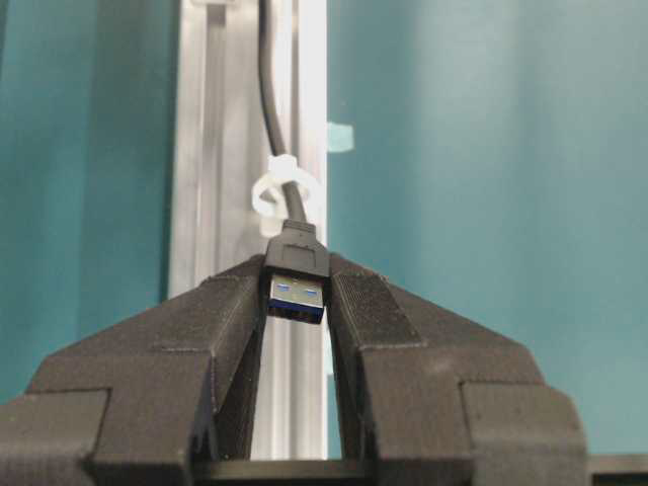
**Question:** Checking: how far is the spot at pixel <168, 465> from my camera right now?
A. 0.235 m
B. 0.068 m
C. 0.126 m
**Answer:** B.

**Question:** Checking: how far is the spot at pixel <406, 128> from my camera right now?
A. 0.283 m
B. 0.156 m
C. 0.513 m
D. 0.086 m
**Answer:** A.

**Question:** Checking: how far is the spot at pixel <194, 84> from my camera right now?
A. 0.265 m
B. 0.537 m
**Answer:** A.

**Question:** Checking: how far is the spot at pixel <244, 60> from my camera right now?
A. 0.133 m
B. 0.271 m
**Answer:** B.

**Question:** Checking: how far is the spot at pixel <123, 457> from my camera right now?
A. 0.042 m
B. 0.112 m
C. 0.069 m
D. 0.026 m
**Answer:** C.

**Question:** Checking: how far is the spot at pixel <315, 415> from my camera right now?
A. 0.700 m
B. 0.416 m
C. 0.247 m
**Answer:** C.

